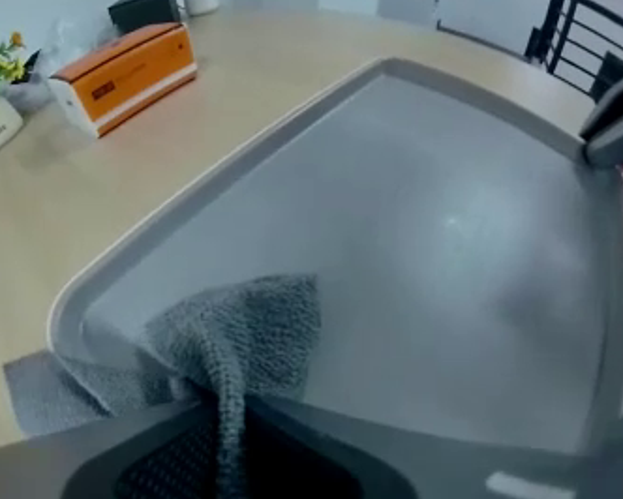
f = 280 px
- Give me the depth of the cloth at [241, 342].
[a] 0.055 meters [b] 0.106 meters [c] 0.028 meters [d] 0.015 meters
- b
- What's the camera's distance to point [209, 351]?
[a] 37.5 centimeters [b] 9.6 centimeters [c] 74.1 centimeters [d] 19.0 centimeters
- b
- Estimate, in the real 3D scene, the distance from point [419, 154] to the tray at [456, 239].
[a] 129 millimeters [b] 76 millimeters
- b
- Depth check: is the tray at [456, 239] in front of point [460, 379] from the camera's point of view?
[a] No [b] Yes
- a
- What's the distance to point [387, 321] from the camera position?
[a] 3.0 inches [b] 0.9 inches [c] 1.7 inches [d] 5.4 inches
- d
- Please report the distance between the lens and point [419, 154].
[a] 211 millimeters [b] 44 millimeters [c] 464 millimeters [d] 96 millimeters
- a
